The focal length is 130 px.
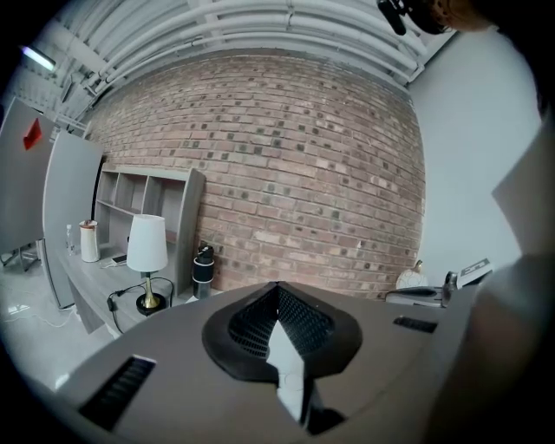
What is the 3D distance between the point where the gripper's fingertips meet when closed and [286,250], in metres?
0.518

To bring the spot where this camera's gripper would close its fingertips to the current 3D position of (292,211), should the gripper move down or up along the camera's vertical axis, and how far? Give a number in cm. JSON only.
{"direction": "up", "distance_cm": 10.0}

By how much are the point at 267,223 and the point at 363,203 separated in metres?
0.508

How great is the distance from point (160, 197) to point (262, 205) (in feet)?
1.866

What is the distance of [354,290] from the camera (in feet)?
2.046

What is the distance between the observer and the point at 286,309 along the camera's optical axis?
8.7 centimetres

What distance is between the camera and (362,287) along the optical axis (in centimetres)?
62.3

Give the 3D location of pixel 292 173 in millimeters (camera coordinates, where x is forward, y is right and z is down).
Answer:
(606, 77, -227)

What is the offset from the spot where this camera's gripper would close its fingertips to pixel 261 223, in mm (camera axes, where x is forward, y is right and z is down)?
(505, -80, -43)

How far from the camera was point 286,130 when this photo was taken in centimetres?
59.8

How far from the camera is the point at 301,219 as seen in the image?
0.613 meters

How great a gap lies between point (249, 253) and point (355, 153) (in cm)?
76.2

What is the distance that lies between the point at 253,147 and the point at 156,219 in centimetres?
52.9

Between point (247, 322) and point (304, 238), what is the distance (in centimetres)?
57.3

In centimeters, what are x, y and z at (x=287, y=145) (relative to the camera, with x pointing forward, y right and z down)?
(60.1, 5.4, -38.0)

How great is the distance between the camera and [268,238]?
617 mm

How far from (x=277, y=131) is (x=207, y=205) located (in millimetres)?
521

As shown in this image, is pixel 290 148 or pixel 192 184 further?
pixel 290 148

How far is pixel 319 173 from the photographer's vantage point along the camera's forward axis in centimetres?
60.5

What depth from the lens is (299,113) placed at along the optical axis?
59.4 cm

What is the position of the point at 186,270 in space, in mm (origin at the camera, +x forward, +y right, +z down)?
(566, -455, 254)

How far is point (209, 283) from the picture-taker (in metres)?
0.527

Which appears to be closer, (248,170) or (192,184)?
(192,184)

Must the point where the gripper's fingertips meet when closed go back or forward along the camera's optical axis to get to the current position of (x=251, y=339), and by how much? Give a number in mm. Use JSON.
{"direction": "back", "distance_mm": 46}
